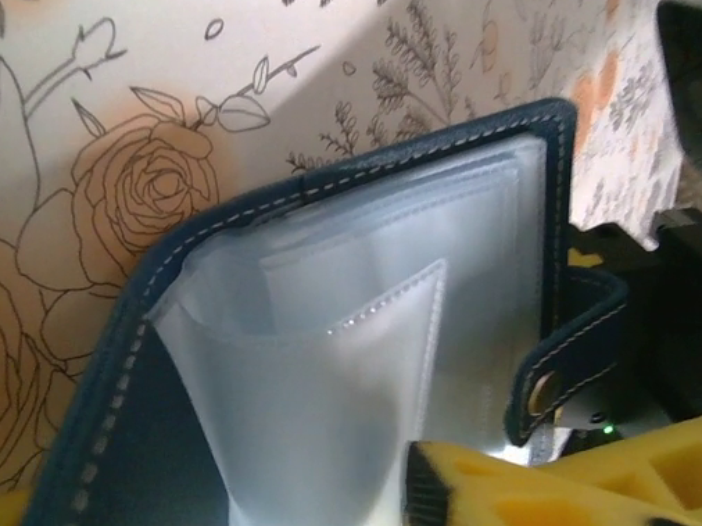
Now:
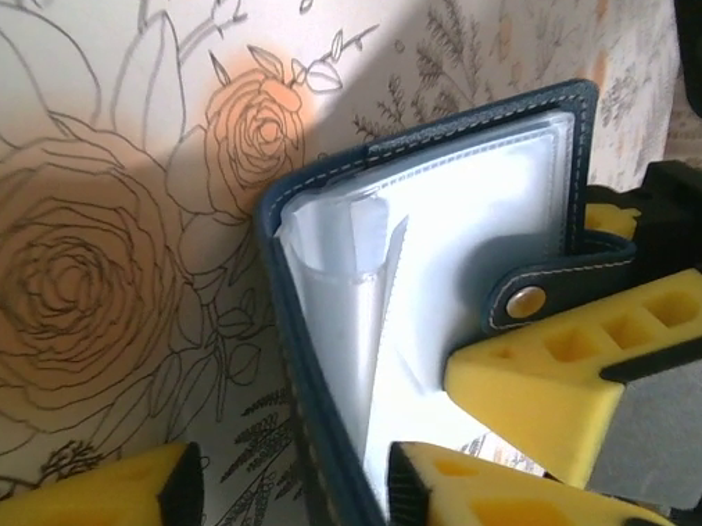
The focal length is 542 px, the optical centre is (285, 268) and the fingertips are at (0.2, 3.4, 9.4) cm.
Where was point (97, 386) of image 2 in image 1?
out of view
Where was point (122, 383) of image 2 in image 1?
out of view
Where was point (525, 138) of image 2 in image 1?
[489, 170]
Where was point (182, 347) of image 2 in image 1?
[54, 443]
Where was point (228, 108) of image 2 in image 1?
[104, 164]
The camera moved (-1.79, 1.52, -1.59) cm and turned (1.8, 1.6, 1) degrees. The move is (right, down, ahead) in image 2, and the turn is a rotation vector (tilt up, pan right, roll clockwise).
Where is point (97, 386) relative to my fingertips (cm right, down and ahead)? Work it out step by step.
In image 1: out of view, so can't triangulate
Depth by eye ~ 8.2 cm
Right of the camera = (x - centre x) * depth / focal length = (97 - 285) * 8.2 / 542 = -2.8 cm
Down from the camera = (y - centre y) * depth / focal length = (386 - 268) * 8.2 / 542 = 1.8 cm
Offset = (right, down, depth) - fingertips = (-2.8, 1.8, 8.2) - (0.2, 3.4, 9.4) = (-3.0, -1.6, -1.2) cm
Would the fingertips close on that exact spot? no
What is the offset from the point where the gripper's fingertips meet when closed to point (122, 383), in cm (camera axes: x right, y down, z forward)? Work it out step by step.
In image 1: out of view, so can't triangulate
Depth by eye ~ 8.5 cm
Right of the camera = (x - centre x) * depth / focal length = (122 - 285) * 8.5 / 542 = -2.6 cm
Down from the camera = (y - centre y) * depth / focal length = (383 - 268) * 8.5 / 542 = 1.8 cm
Offset = (right, down, depth) - fingertips = (-2.6, 1.8, 8.5) - (0.2, 3.4, 9.4) = (-2.8, -1.6, -0.9) cm
Would the fingertips close on that exact spot? no
